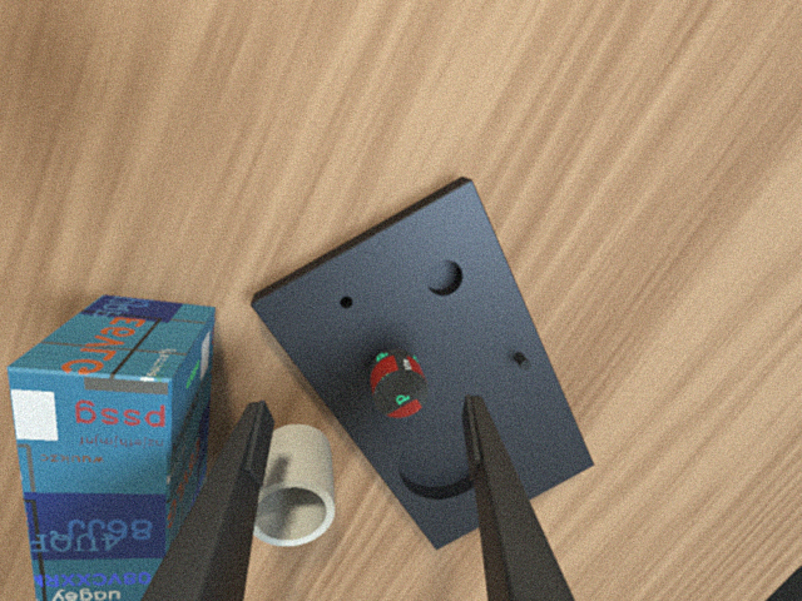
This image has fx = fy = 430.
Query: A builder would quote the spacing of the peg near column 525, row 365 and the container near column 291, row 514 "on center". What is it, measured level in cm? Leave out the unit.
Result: 10.9
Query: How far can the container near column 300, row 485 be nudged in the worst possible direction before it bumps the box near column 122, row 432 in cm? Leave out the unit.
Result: 2.1
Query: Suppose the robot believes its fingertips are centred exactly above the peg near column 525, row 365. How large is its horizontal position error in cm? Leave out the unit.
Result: 6.9
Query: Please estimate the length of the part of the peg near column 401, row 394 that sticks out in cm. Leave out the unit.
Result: 1.6
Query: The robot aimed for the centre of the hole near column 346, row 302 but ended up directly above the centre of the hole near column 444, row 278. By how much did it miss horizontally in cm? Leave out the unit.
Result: 3.8
